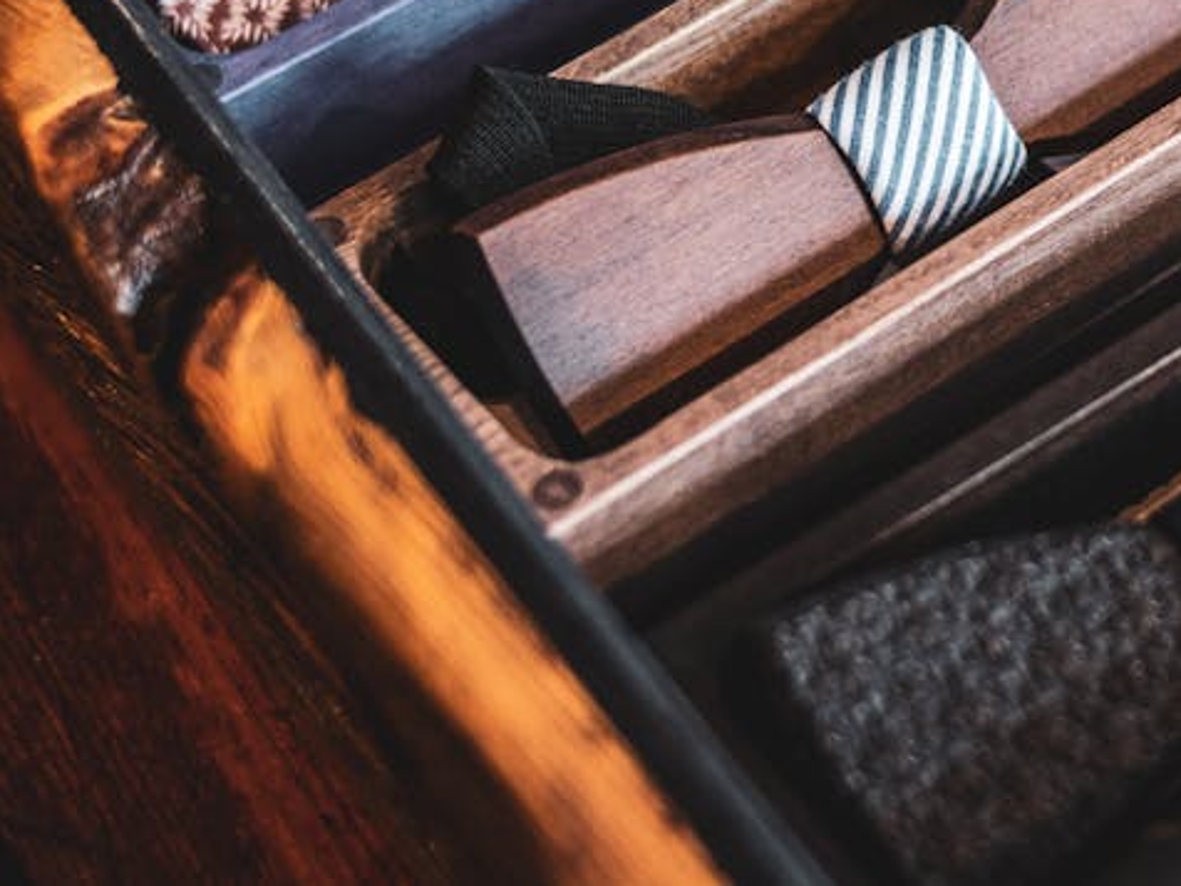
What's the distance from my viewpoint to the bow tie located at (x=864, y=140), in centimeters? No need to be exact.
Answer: roughly 48cm
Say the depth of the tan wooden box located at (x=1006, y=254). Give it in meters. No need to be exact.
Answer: roughly 0.47m
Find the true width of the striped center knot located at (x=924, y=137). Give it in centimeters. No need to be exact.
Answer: roughly 2cm
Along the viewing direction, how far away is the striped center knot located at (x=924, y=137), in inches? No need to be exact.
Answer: roughly 19in
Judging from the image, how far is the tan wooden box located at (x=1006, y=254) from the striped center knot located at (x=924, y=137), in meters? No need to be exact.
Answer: roughly 0.02m
